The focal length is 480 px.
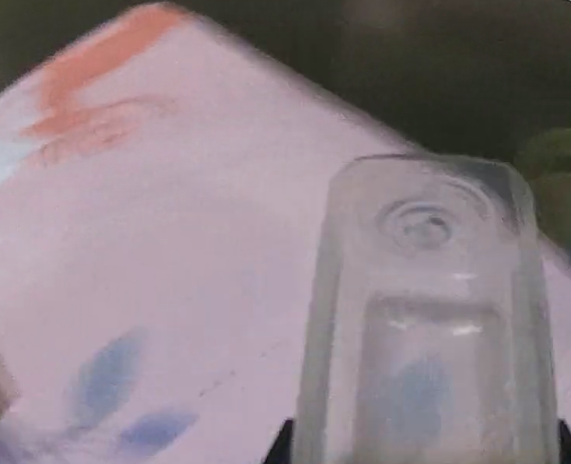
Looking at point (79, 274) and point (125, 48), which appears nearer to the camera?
point (79, 274)

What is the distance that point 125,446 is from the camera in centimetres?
16.9

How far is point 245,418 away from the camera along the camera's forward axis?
175 mm

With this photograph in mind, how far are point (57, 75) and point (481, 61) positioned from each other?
0.42m

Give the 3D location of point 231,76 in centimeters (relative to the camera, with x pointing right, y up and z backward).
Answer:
(-4.1, 10.5, -31.5)

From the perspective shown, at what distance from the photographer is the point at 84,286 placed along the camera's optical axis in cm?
21.8

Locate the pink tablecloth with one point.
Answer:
(167, 232)

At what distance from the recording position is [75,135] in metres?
0.29

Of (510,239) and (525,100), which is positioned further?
(525,100)

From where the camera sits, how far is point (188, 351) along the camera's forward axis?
7.64 inches

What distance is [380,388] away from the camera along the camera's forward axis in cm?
8.9

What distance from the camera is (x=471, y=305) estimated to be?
0.10m

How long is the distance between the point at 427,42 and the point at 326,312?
1.614 ft

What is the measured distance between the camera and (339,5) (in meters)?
0.54

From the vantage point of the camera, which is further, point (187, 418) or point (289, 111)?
point (289, 111)

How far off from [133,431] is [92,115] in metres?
0.22

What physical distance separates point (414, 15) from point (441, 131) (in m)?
0.16

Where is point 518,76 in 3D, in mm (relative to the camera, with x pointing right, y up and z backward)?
(241, 181, -465)

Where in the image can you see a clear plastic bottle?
(424, 325)
